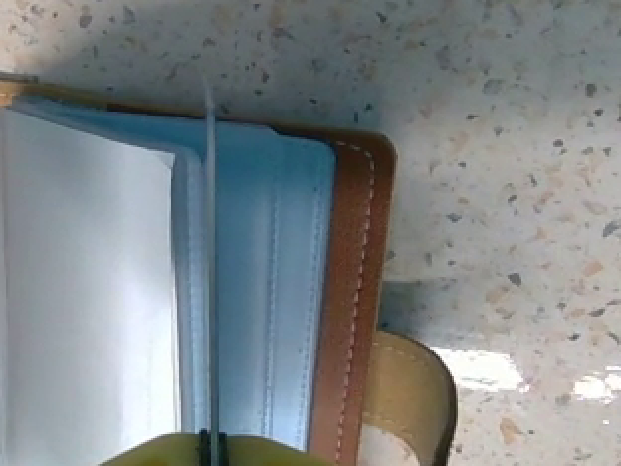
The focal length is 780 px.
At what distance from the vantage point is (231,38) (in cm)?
15.8

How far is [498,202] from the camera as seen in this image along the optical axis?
163 mm

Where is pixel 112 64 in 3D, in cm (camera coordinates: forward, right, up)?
(16.2, -4.2, 3.6)

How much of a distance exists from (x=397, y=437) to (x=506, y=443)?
0.091 ft

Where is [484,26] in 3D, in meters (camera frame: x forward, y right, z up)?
(0.153, 0.033, 0.040)

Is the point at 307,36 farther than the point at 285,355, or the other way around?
the point at 307,36

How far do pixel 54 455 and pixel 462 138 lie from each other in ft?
0.325

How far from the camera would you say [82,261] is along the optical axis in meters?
0.127

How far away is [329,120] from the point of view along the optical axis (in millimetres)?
161

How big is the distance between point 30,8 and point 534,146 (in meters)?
0.108

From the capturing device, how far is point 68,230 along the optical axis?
12.7 cm

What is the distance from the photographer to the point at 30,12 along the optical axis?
160mm

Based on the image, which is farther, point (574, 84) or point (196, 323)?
point (574, 84)

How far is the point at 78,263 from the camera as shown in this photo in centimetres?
12.7

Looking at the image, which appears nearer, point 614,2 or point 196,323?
point 196,323

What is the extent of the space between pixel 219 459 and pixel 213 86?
0.315 ft

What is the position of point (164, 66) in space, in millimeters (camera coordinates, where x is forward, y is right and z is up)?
(161, -31, 35)

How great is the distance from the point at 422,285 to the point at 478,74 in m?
0.045

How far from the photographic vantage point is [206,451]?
85mm

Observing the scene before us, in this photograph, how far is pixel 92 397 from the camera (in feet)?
0.432
